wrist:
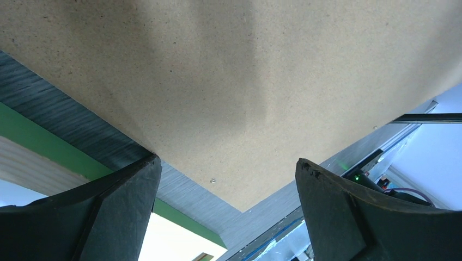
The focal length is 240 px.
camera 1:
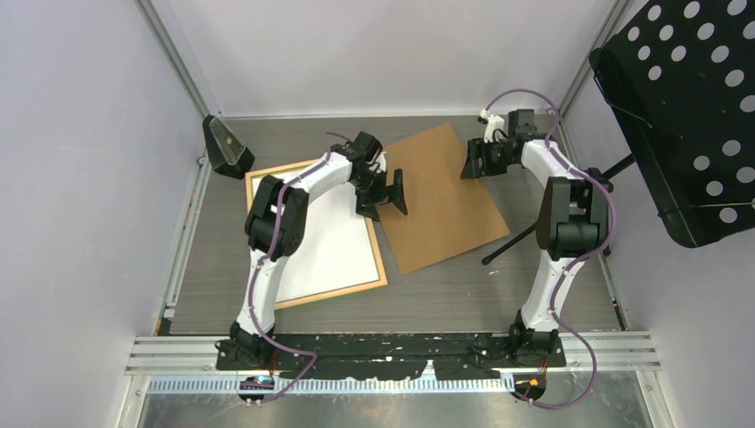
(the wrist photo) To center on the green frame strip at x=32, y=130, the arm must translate left.
